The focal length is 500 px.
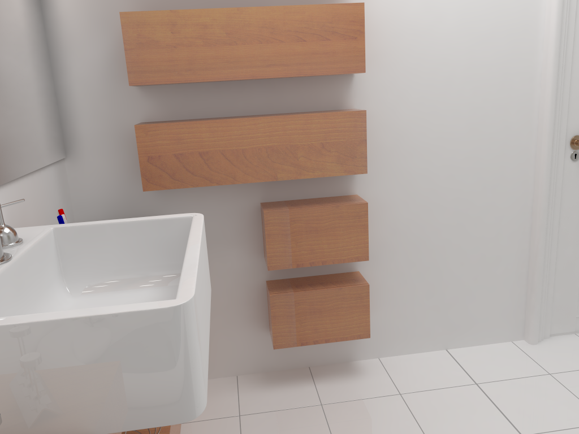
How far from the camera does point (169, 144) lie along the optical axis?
184 cm

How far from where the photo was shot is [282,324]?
2.07 meters

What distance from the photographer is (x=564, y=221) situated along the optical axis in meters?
2.32

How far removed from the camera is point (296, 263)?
6.61 feet

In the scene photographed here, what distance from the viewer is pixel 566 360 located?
2254 mm

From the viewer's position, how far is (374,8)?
198 cm

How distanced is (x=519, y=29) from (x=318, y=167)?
3.39 ft

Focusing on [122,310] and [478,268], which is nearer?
[122,310]

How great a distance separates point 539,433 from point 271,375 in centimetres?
109

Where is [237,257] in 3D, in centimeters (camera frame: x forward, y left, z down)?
(215, 22, 18)

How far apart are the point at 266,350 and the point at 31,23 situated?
159cm

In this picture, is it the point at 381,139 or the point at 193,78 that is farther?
the point at 381,139

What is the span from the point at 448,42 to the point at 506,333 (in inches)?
54.8

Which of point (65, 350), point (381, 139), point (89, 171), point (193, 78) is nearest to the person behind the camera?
point (65, 350)

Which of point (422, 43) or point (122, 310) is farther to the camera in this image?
point (422, 43)

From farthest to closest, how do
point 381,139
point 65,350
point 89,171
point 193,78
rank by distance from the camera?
point 381,139
point 89,171
point 193,78
point 65,350

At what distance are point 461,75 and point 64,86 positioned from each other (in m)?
1.58

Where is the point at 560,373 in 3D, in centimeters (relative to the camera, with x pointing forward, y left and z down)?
(216, -117, 67)

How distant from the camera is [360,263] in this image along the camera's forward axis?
2232mm

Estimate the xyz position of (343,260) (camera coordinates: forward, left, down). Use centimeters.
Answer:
(204, -22, 18)

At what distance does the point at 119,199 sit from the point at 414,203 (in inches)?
49.1

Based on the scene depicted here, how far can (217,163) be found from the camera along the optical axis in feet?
6.16

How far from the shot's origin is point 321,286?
209 centimetres
